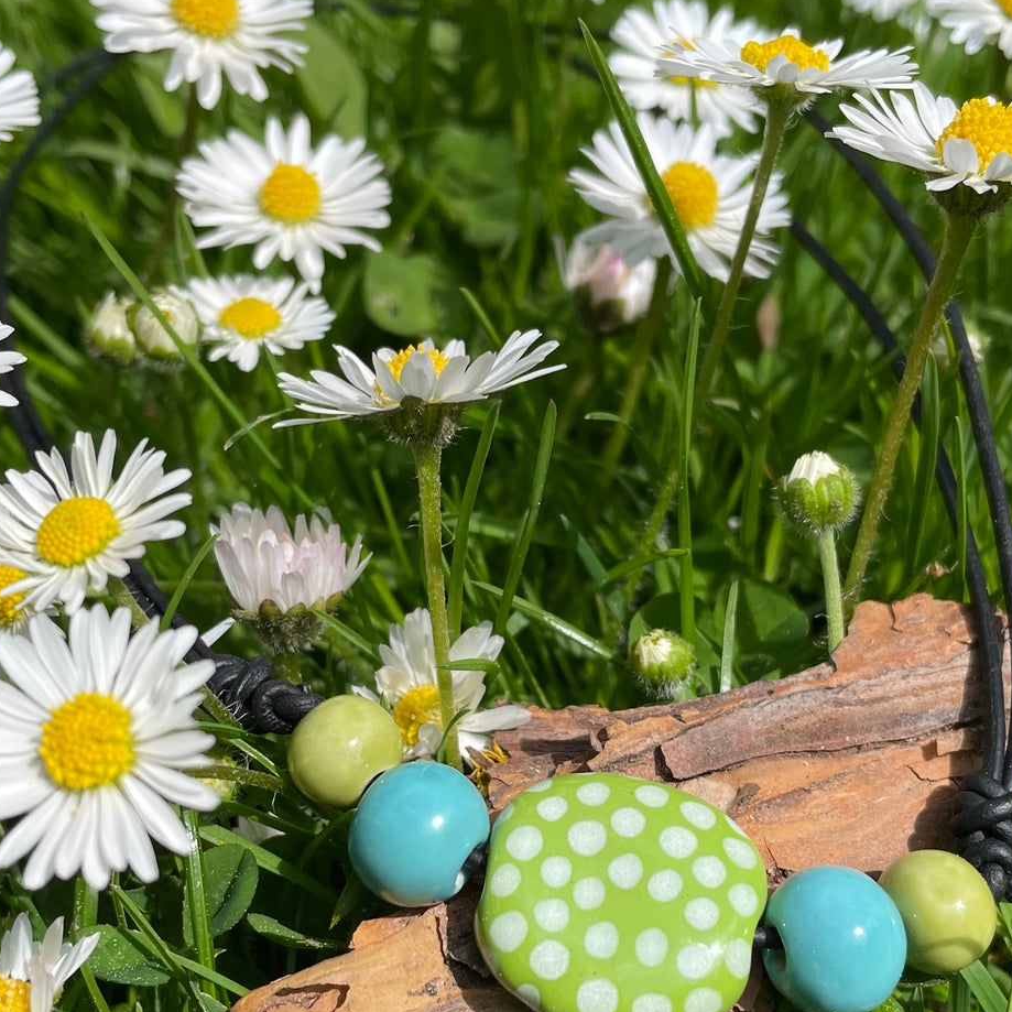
<question>Roughly how far is the black leather cord at pixel (1009, 732) from the yellow-green ceramic bead at pixel (942, 910) in the actual scene?</question>
<answer>19 mm.</answer>
<question>Estimate the distance from the camera to the green polka dot ceramic bead at pixel (619, 906).</question>
<answer>169 mm.</answer>
<question>Tell me the distance from the viewpoint to the black leather cord at pixel (1009, 732).</question>
<answer>182 mm.</answer>
<question>How far back from the lens is the piece of tree bark at pixel (791, 793)?</question>
<answer>186 mm.</answer>
<question>For this image, determine the depth of the yellow-green ceramic bead at pixel (942, 910).</question>
<answer>171 mm.</answer>
<question>How far away does the daisy stem at pixel (909, 394) sit from the point where this was shot?</question>
<answer>187 mm.</answer>
<question>Estimate depth: the leather cord knot at pixel (992, 830).</question>
<answer>178 mm.</answer>
<question>How much distance lies between the piece of tree bark at pixel (791, 793) and the daisy stem at pixel (909, 394), point to point?</question>
<answer>36 mm.</answer>
